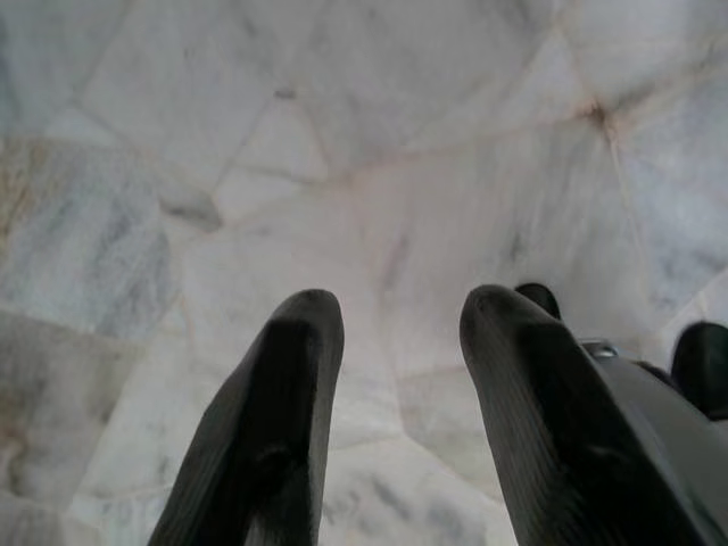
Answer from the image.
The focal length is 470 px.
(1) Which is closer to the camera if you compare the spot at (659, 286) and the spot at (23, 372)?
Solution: spot at (659, 286)
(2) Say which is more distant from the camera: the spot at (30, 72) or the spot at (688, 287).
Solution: spot at (30, 72)
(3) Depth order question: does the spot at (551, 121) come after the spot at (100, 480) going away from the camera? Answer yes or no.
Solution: no
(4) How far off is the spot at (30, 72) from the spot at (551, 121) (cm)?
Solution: 93.7
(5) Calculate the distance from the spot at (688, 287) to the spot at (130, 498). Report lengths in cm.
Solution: 95.4
